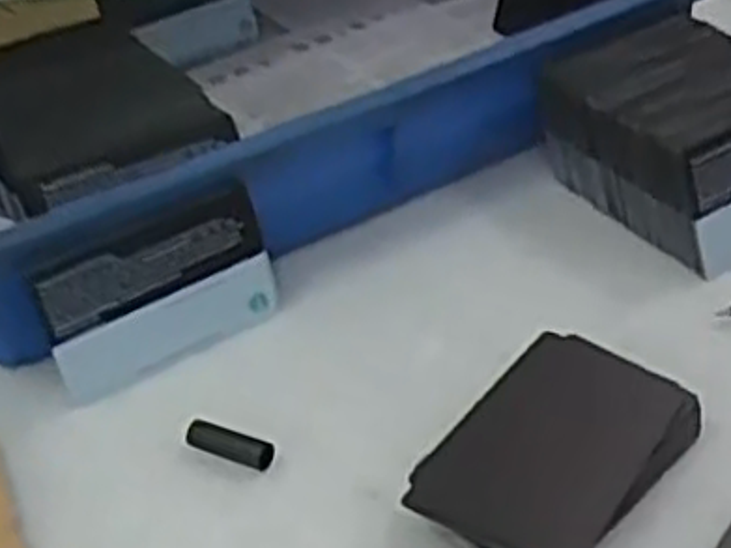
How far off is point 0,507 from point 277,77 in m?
0.287

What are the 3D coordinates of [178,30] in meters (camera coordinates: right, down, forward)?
(-0.099, -0.129, 0.649)

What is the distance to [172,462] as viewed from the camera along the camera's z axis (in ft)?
1.358

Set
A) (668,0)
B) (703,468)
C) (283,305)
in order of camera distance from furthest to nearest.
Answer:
(668,0), (283,305), (703,468)

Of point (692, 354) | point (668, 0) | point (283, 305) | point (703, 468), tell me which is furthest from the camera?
point (668, 0)

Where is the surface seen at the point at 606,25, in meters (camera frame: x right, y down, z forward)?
(0.104, -0.107, 0.517)

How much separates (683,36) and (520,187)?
0.095m

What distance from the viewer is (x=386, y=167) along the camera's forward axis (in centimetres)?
49.5

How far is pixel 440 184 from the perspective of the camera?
1.721ft

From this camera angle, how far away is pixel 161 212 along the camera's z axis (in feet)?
1.444

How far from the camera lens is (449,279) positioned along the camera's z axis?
1.567 feet

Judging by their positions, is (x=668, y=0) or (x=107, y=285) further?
(x=668, y=0)

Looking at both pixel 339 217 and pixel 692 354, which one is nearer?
pixel 692 354

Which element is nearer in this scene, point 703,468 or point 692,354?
point 703,468

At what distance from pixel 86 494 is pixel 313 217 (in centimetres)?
14.7

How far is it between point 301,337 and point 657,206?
14.7 cm

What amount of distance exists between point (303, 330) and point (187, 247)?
0.053 metres

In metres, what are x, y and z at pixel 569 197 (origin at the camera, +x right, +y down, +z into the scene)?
(0.088, -0.033, 0.520)

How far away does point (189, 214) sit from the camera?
44.6 cm

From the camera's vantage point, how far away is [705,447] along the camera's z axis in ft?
1.299

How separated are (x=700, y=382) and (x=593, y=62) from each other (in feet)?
0.506

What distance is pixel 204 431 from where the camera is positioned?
0.417 m

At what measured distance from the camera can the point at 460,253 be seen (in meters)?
0.493
